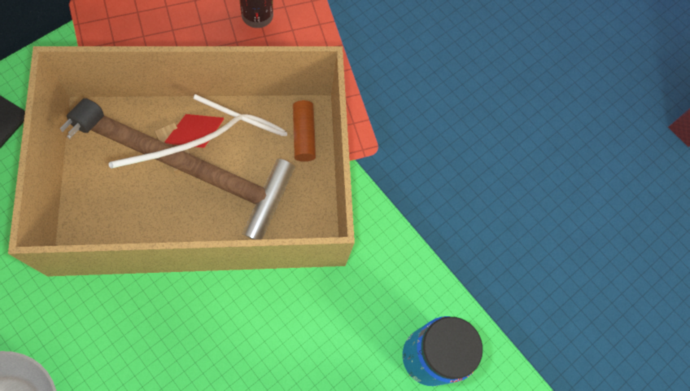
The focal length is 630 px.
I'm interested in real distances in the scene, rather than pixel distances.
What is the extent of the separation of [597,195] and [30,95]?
156.3cm

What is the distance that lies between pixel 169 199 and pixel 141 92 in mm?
161

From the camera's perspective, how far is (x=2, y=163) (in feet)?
2.76

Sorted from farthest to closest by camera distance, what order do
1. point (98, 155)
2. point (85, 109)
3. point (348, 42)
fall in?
point (348, 42) > point (98, 155) > point (85, 109)

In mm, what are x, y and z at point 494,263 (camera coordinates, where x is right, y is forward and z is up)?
(414, 1744, -188)

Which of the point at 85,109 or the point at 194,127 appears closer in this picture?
the point at 85,109

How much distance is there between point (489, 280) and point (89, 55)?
125.1cm

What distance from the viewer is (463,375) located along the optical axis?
26.90 inches

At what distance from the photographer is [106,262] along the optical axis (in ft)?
2.45

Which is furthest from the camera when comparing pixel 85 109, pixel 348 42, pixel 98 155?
pixel 348 42

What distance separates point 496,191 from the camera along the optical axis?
1.82 metres

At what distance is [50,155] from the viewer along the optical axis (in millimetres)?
800

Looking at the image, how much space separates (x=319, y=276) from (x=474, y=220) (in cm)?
103.3

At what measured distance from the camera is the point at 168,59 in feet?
2.63

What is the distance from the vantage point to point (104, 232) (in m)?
0.82

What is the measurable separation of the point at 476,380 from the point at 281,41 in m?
0.55

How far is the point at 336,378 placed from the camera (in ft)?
2.59

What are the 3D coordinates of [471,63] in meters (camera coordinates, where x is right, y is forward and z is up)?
(0.392, 1.951, 0.410)

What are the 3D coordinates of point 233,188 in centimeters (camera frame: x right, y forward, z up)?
(-14.4, 81.7, 0.9)

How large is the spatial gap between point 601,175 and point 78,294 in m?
1.54

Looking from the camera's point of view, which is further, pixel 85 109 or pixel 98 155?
pixel 98 155

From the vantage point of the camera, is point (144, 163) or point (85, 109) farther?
point (144, 163)

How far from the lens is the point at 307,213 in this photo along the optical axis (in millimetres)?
853
